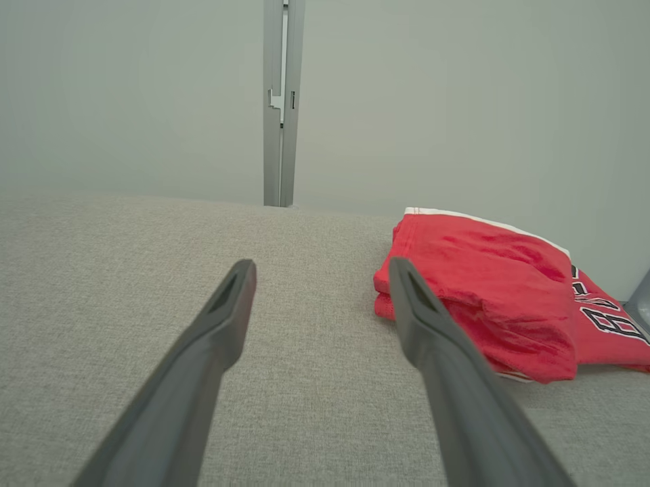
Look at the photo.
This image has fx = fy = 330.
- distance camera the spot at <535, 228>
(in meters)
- Depth: 0.791 m.
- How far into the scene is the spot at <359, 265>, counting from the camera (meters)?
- That's 0.366 m.
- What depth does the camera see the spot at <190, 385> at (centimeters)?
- Roughly 6.5 cm.
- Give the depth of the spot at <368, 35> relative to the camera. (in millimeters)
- It's roughly 591 mm from the lens.
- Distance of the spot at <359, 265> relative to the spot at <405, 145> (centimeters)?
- roughly 41.8 cm
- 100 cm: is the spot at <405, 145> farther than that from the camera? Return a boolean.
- false
